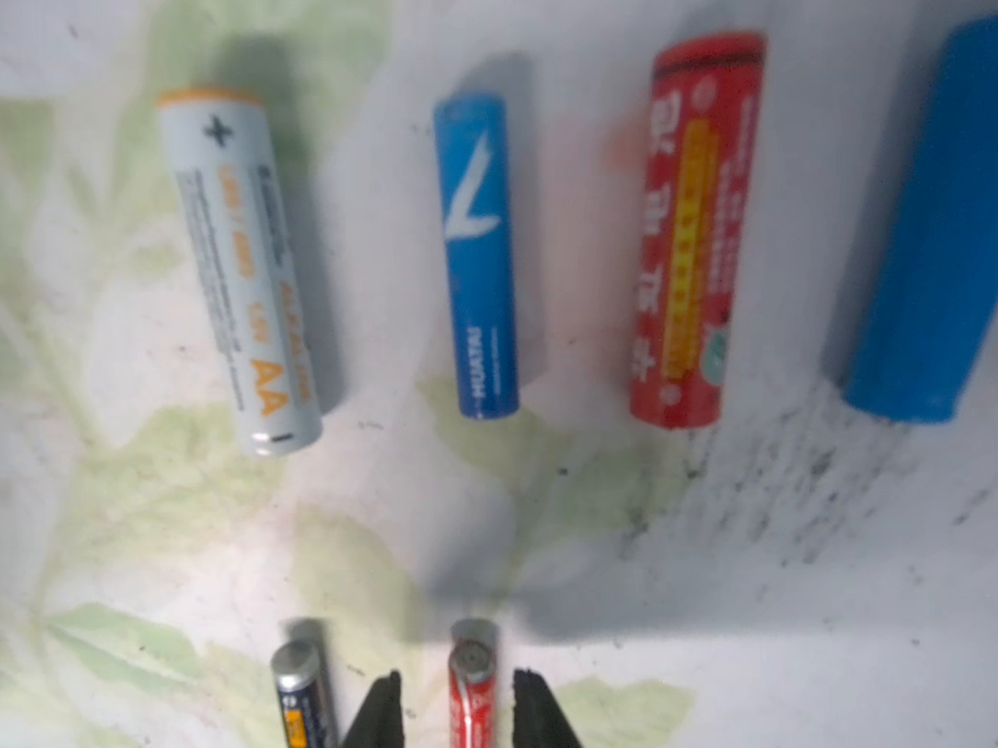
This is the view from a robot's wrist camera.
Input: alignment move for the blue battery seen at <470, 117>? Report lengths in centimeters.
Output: right: 0.3 and up: 9.2
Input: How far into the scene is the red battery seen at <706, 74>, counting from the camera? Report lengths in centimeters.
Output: 5.9
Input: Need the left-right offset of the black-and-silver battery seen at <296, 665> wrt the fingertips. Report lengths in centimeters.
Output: left: 3.1
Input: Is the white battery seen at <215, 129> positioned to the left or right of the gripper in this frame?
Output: left
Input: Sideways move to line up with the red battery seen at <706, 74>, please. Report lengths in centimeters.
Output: right: 3.1
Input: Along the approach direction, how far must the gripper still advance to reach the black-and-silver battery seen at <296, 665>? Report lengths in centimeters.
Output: 0.6
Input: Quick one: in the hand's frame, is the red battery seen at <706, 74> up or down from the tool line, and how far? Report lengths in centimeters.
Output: up: 9.6
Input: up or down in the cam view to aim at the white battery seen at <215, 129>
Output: up
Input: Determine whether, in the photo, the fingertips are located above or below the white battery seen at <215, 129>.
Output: below
